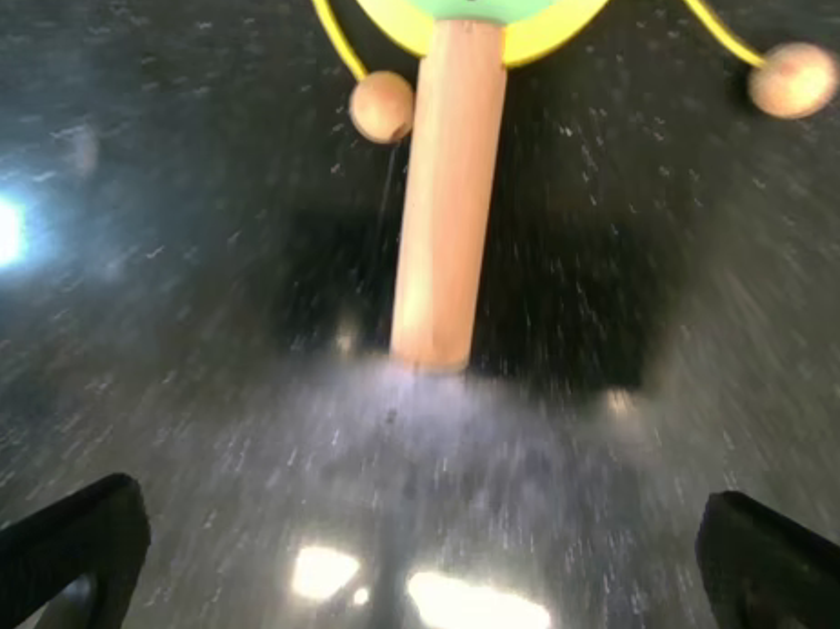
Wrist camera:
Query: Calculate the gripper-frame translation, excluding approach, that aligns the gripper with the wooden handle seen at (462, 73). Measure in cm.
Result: 0.4 to the right; 6.2 up
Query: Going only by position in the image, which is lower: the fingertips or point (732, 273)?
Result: the fingertips
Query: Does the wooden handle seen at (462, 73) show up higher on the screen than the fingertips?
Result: yes
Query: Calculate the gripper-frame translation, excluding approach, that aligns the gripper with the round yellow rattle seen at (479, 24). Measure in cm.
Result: 0.7 to the right; 6.9 up
